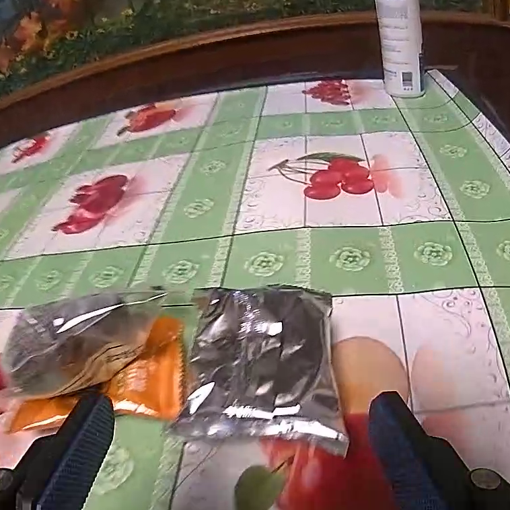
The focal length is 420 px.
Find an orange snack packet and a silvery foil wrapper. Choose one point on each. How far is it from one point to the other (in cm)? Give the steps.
Orange snack packet: pixel (147, 388), depth ≈ 17.4 cm
Silvery foil wrapper: pixel (260, 361), depth ≈ 16.0 cm
Difference across the image ≈ 5.0 cm
Depth difference = 17.4 − 16.0 = 1.4 cm
Total distance = √(difference across the image² + depth difference²) = √(5.0² + 1.4²) = 5.2 cm
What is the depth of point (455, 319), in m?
0.180
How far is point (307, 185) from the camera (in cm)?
28.7
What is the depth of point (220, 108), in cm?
44.0
